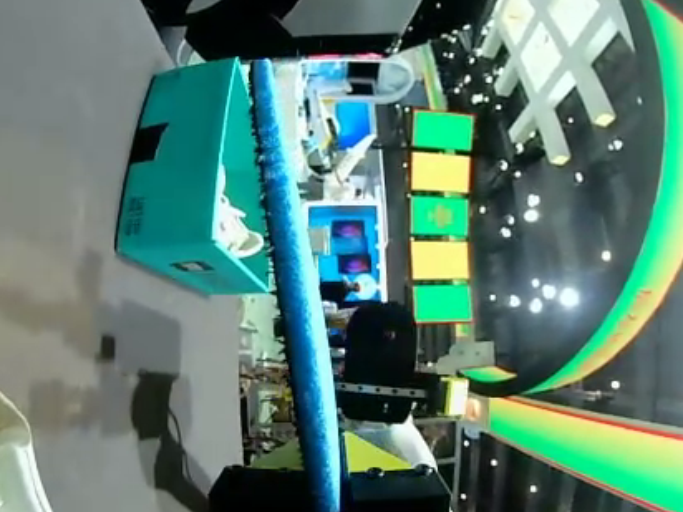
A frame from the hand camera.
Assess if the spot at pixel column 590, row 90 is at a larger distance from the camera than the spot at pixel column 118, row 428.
yes
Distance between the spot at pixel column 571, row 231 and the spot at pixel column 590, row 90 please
2.29 m
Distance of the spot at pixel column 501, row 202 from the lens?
6.60 m
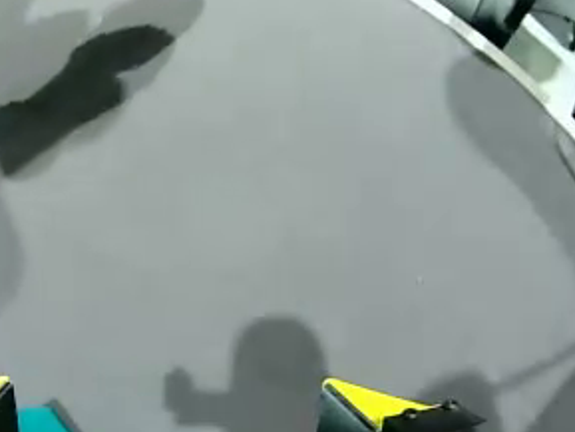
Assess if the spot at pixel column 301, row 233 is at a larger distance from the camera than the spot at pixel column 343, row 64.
no
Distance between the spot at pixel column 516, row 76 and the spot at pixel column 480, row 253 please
0.27 m
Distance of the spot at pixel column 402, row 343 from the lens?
0.34 m
